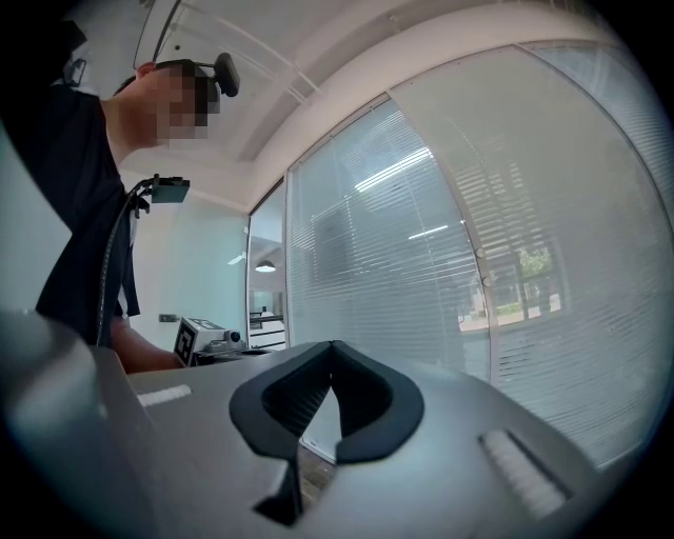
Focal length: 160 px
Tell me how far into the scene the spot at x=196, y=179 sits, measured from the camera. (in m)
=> 1.47
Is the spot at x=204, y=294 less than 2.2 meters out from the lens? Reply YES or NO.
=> YES
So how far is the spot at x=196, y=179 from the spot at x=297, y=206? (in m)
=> 1.64
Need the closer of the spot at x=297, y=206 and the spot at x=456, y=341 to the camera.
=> spot at x=456, y=341
